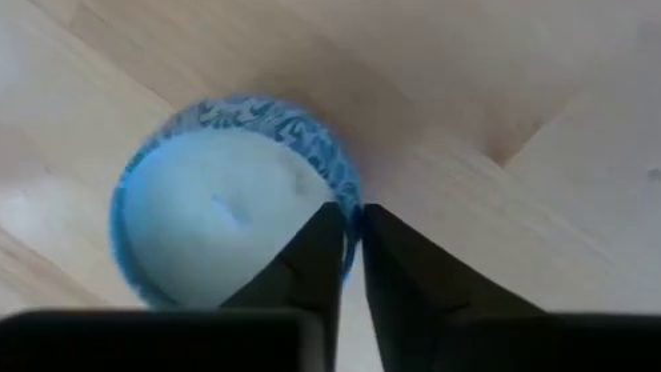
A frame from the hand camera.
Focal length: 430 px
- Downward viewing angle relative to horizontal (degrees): 62
